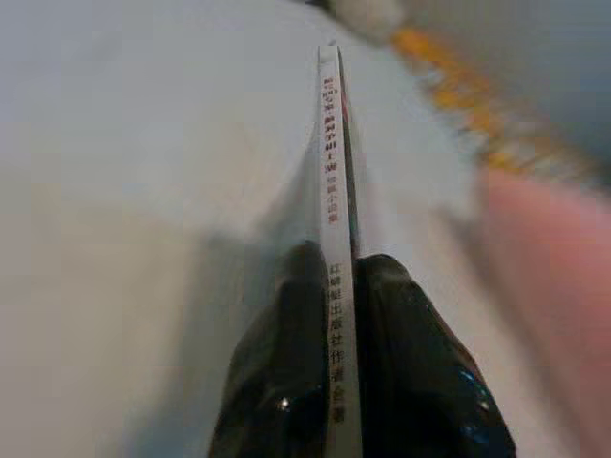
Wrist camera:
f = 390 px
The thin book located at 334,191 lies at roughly 9.5cm from the camera.
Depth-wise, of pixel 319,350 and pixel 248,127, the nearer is pixel 319,350.
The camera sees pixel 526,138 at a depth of 90.9cm.
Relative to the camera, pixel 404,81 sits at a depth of 81.0cm.
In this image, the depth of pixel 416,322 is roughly 6.4cm.
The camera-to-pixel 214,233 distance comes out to 28.0cm.
